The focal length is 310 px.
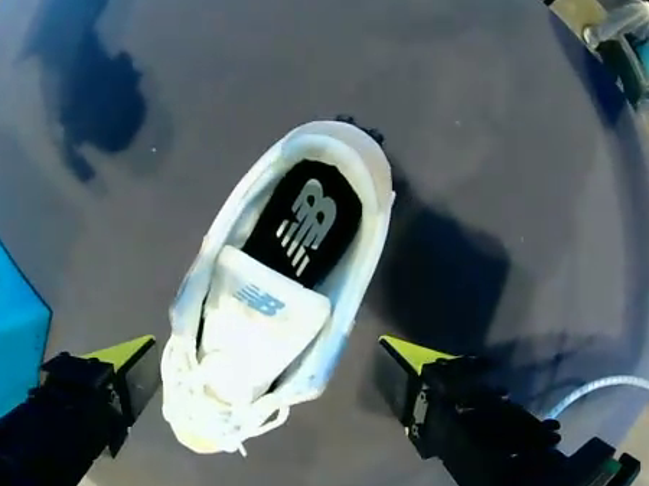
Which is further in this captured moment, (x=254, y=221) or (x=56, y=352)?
(x=56, y=352)

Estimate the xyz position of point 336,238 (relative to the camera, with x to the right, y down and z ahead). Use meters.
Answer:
(0.008, -0.003, 0.195)

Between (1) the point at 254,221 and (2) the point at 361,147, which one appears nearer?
(2) the point at 361,147

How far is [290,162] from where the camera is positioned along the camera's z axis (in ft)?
0.47

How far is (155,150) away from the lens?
0.761 ft

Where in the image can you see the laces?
(221,411)

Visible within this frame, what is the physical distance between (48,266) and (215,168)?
0.25m

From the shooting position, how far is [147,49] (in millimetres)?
219

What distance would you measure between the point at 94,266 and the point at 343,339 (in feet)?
0.86

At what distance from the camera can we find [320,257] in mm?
198

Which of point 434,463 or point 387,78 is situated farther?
point 434,463

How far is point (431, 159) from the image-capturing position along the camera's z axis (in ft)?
0.76

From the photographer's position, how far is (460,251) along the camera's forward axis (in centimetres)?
23.9

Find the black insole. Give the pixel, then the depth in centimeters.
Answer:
[303,221], 19.6 centimeters

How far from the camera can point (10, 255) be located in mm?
248

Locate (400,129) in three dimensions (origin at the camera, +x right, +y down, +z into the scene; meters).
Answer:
(0.064, -0.089, 0.229)

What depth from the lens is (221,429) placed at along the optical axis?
0.528ft

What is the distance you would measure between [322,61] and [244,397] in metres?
0.25

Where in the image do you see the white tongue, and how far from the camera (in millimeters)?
(254, 307), 153 millimeters

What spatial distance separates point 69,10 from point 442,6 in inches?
18.15
